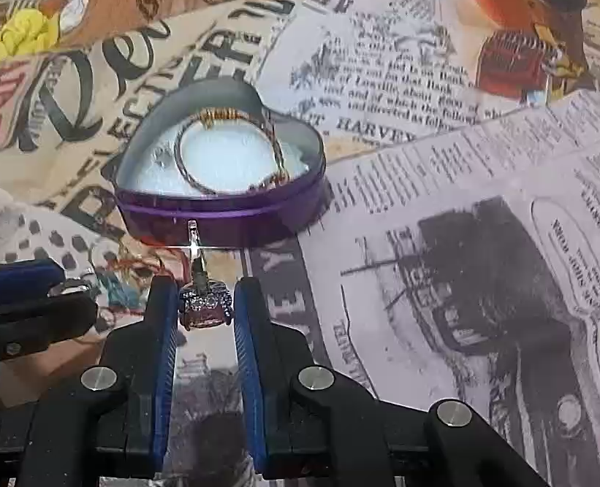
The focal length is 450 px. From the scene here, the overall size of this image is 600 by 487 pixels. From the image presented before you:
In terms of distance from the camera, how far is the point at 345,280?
19.8 centimetres

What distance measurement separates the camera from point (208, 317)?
0.126m

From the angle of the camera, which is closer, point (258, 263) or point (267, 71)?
point (258, 263)

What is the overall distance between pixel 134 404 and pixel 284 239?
14.6cm

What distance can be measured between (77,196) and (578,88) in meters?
0.341

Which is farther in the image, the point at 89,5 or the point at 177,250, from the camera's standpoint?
the point at 89,5

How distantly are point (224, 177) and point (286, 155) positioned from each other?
0.032 meters

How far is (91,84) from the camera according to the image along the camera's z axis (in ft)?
1.037

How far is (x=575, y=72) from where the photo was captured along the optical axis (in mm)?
285

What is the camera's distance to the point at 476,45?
0.292 m

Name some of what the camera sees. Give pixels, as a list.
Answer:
- small jeweled ring [205,309]

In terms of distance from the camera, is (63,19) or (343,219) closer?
(343,219)

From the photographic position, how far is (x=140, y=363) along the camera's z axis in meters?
0.084

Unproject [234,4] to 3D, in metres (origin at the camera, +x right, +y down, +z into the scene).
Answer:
(-0.049, -0.203, 0.344)

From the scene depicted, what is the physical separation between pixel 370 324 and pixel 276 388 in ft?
0.356

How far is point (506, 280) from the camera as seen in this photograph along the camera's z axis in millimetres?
191

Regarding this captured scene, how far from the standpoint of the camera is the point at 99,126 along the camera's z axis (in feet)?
0.899

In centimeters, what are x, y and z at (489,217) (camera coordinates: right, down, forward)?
(9.6, -1.0, 21.4)
